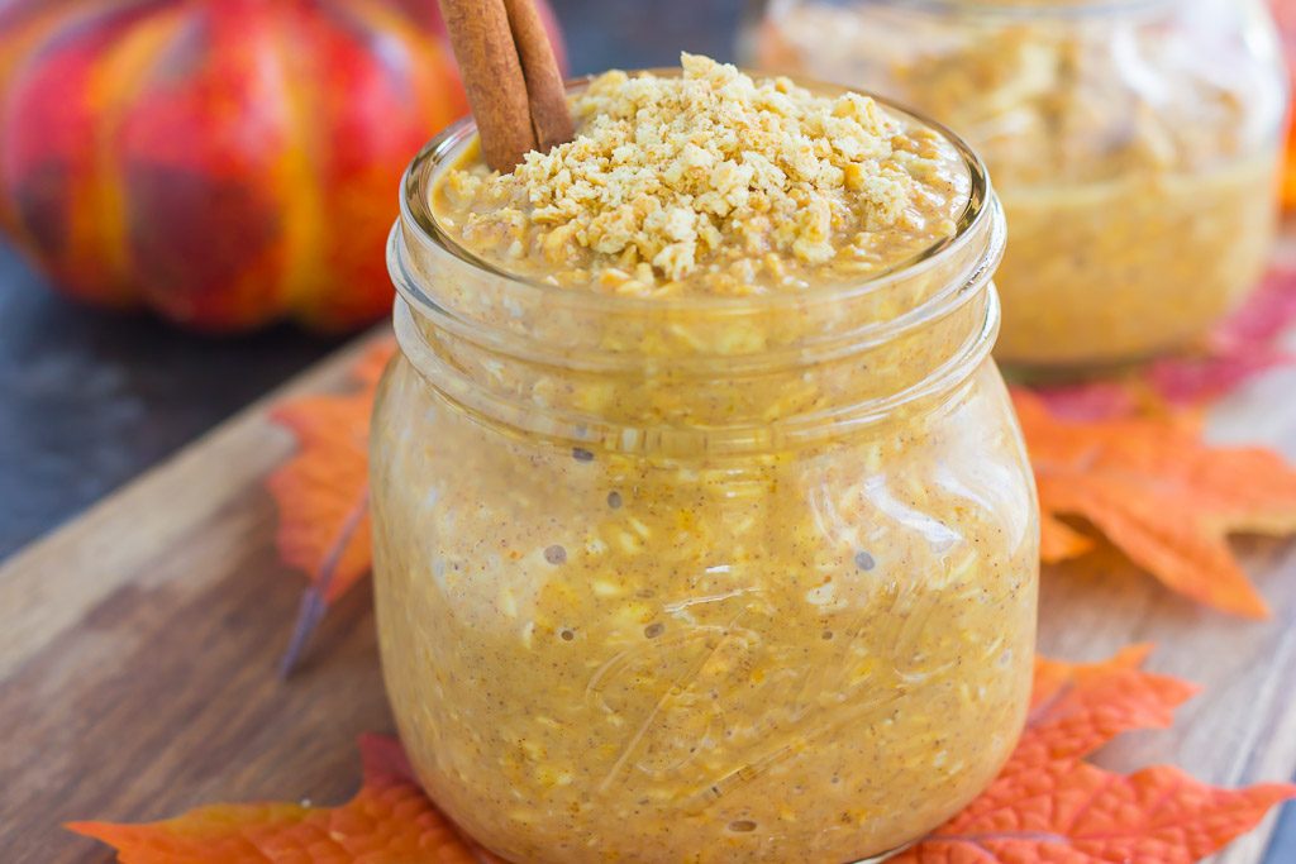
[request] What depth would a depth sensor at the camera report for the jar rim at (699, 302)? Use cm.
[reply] 26.6 cm.
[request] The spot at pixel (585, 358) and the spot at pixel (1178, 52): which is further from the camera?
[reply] The spot at pixel (1178, 52).
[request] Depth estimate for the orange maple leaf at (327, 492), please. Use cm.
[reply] 38.7 cm.
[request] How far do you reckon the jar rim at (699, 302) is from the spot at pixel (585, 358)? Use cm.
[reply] 1.6 cm.
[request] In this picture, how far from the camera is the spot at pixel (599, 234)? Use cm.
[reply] 27.6 cm.
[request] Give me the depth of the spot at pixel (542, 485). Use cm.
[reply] 28.2 cm.
